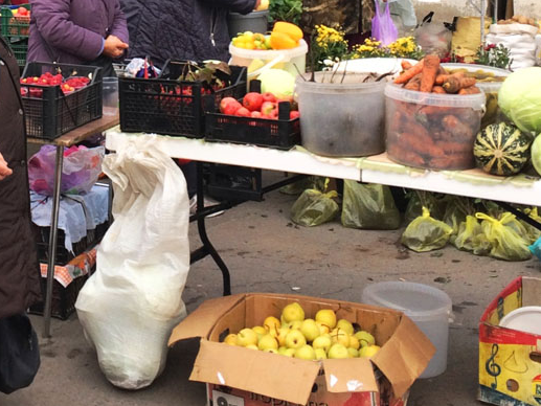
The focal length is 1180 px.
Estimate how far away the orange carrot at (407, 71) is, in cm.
442.6
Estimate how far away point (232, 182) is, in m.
4.766
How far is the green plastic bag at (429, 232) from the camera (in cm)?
639.8
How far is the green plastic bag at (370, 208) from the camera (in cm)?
675.4
